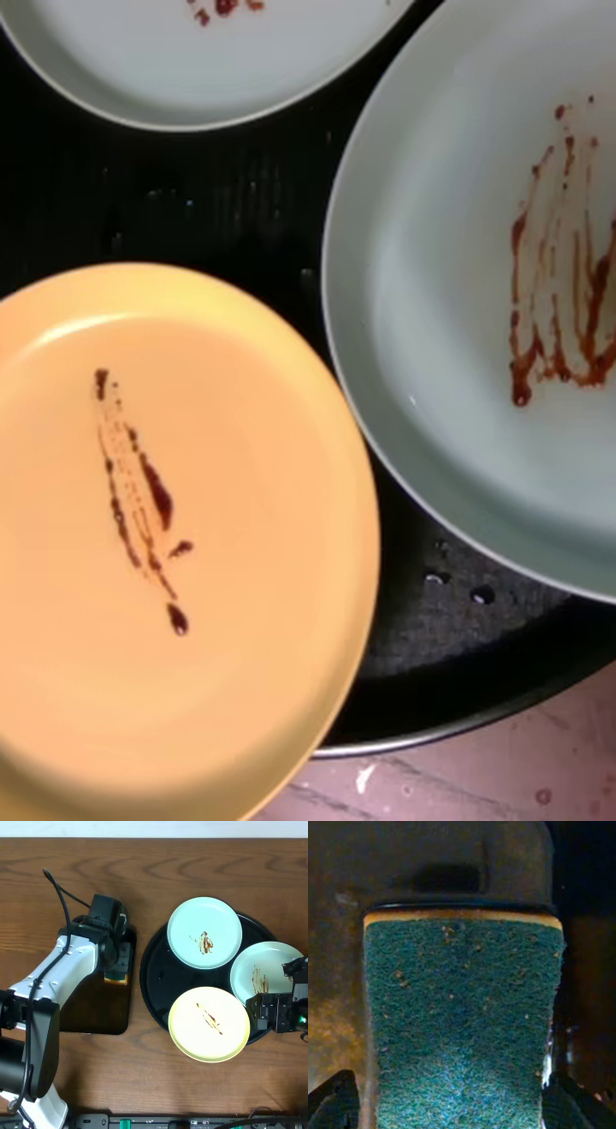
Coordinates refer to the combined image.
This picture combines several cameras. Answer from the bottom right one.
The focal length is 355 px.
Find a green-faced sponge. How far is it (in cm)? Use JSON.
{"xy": [459, 1030], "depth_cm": 9.0}
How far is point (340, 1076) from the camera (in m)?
0.088
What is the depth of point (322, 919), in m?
0.113
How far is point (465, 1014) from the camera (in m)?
0.089
